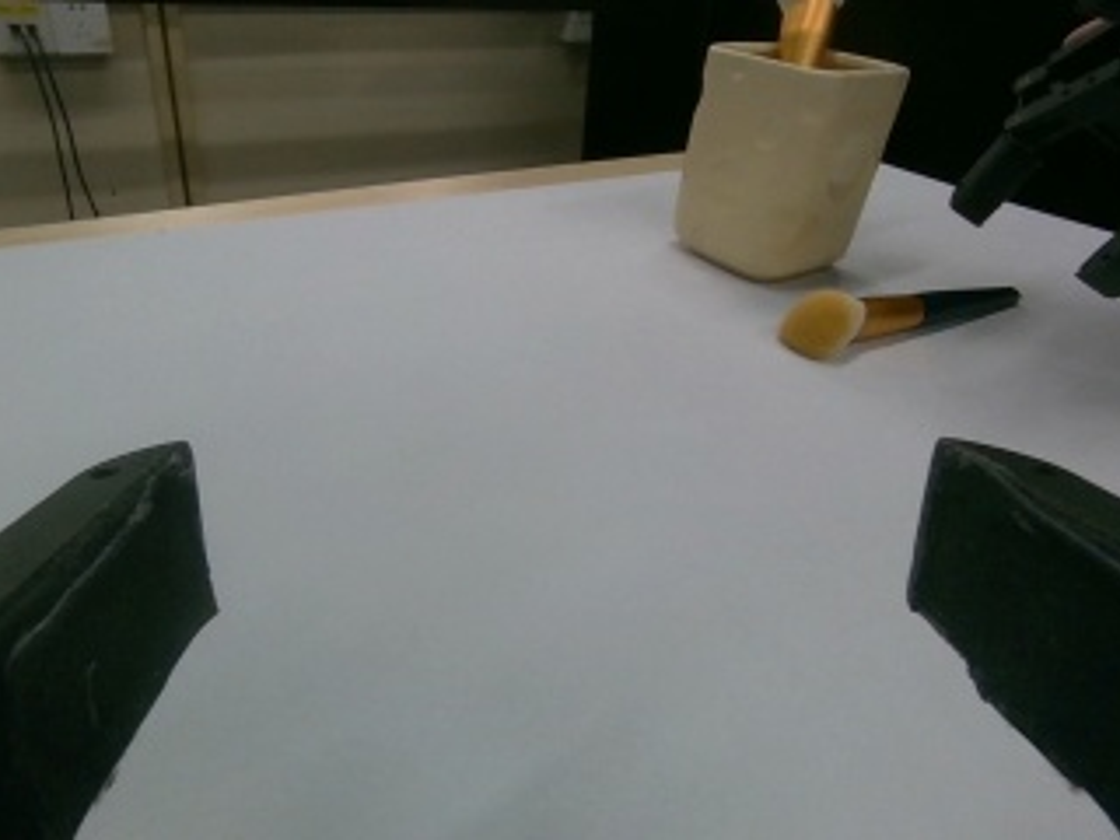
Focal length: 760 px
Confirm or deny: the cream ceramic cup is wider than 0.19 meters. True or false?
False.
